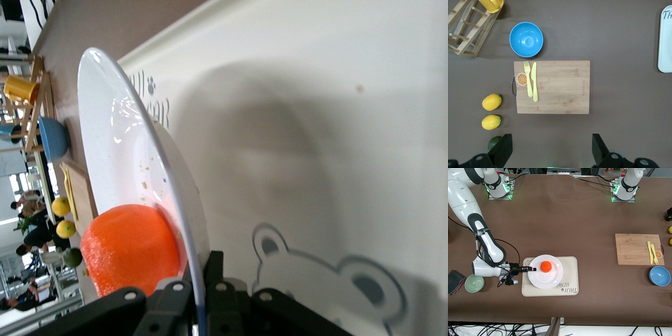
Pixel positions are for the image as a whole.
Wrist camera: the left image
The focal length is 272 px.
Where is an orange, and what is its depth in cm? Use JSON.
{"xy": [129, 249], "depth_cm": 17.2}
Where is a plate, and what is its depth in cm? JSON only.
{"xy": [133, 154], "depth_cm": 22.1}
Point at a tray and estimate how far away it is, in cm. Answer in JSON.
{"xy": [315, 139], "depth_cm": 14.5}
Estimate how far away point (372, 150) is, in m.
0.123
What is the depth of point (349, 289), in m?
0.146
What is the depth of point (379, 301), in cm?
13.4
